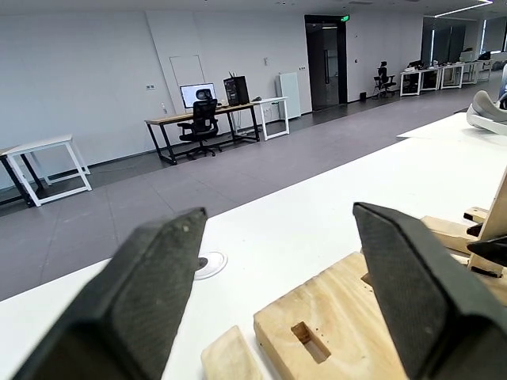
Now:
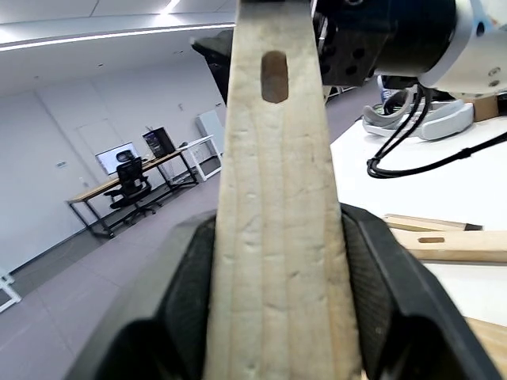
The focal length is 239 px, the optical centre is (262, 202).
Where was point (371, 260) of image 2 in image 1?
on the gripper
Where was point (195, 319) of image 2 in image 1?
on the gripper
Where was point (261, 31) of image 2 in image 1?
out of view
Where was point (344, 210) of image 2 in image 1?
on the gripper
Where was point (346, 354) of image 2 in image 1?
out of view
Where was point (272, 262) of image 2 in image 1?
out of view
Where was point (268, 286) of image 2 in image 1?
out of view
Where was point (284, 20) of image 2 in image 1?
out of view
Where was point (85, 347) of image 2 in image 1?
on the gripper
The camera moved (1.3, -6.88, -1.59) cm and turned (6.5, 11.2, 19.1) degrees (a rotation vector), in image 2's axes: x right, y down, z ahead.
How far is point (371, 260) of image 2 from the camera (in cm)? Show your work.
In image 1: it moves with the camera, so can't triangulate
Depth by eye ≈ 5.8 cm
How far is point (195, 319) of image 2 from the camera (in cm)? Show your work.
In image 1: it moves with the camera, so can't triangulate
Depth by eye ≈ 6.0 cm
